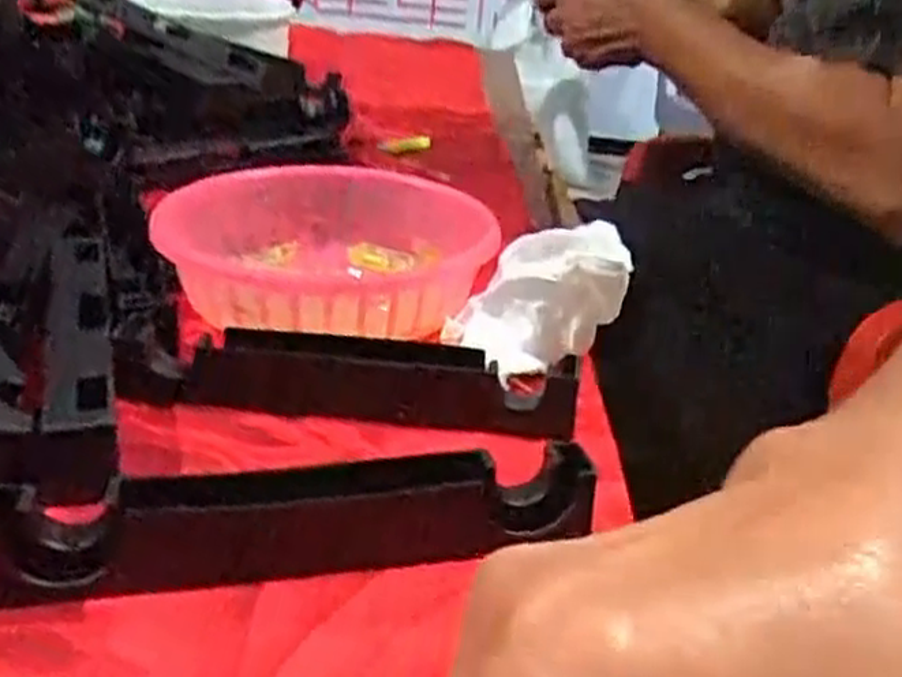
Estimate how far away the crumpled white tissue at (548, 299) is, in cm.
47.1
